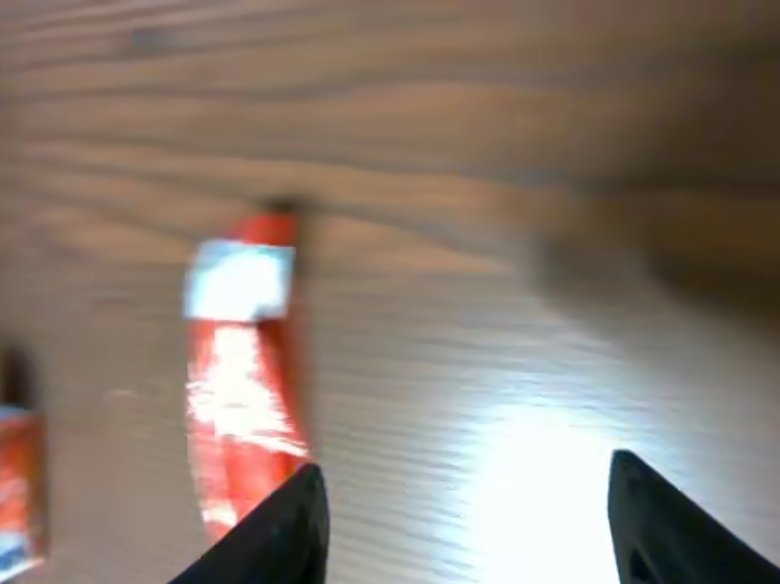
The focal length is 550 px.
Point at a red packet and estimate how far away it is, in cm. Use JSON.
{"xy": [249, 448], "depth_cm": 17.7}
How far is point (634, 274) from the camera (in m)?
0.14
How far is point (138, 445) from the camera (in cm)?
21.7
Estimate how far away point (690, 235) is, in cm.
12.9
